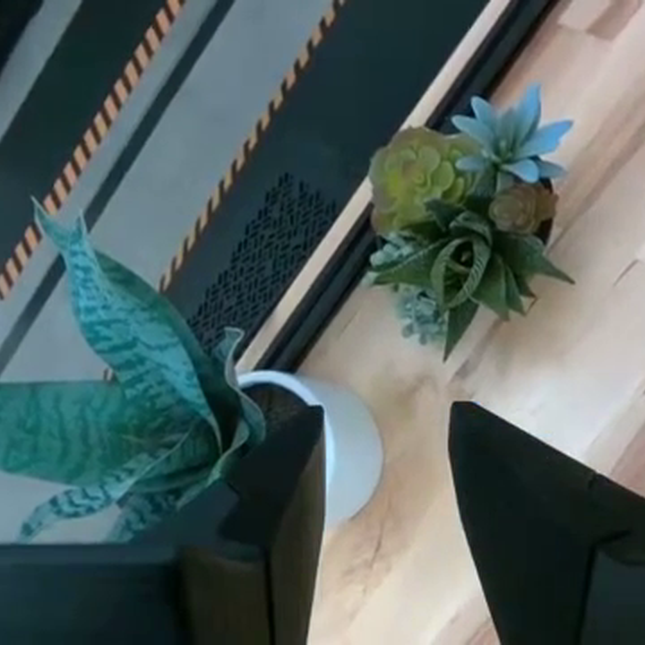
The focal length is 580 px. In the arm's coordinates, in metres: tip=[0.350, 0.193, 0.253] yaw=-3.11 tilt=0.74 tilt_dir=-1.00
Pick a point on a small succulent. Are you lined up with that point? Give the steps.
Small succulent: pixel (416, 176)
Where the gripper would land if lowered vertically: (543, 470)
Error right in the image: about -0.041 m
Error up in the image: about 0.154 m
Image right, in the arm's axes = (cos(yaw), sin(yaw)) = (cos(-3.11), sin(-3.11)) = (-1.000, -0.032)
Image up, in the arm's axes = (-sin(yaw), cos(yaw)) = (0.032, -1.000)
Move = error right * image right + error up * image up = -0.041 * (-1.000, -0.032) + 0.154 * (0.032, -1.000) = (0.046, -0.153) m
Target = tip + move = (0.350, 0.193) + (0.046, -0.153) = (0.396, 0.040) m
Distance to move = sqrt(0.046^2 + (-0.153)^2) = 0.160 m
Lined up (within 0.02 m)? 0.160 >= 0.02, so no
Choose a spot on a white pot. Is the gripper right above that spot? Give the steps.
White pot: pixel (352, 430)
Where the gripper would land if lowered vertically: (543, 470)
Error right in the image: about -0.103 m
Error up in the image: about 0.024 m
Image right, in the arm's axes = (cos(yaw), sin(yaw)) = (cos(-3.11), sin(-3.11)) = (-1.000, -0.032)
Image up, in the arm's axes = (-sin(yaw), cos(yaw)) = (0.032, -1.000)
Move = error right * image right + error up * image up = -0.103 * (-1.000, -0.032) + 0.024 * (0.032, -1.000) = (0.104, -0.021) m
Target = tip + move = (0.350, 0.193) + (0.104, -0.021) = (0.454, 0.172) m
Distance to move = sqrt(0.104^2 + (-0.021)^2) = 0.106 m
Lined up (within 0.02 m)? 0.106 >= 0.02, so no
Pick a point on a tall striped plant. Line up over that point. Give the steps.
Tall striped plant: pixel (137, 438)
Where the gripper would land if lowered vertically: (543, 470)
Error right in the image: about -0.178 m
Error up in the image: about 0.015 m
Image right, in the arm's axes = (cos(yaw), sin(yaw)) = (cos(-3.11), sin(-3.11)) = (-1.000, -0.032)
Image up, in the arm's axes = (-sin(yaw), cos(yaw)) = (0.032, -1.000)
Move = error right * image right + error up * image up = -0.178 * (-1.000, -0.032) + 0.015 * (0.032, -1.000) = (0.178, -0.009) m
Target = tip + move = (0.350, 0.193) + (0.178, -0.009) = (0.528, 0.184) m
Distance to move = sqrt(0.178^2 + (-0.009)^2) = 0.178 m
Lined up already (within 0.02 m)? 0.178 >= 0.02, so no
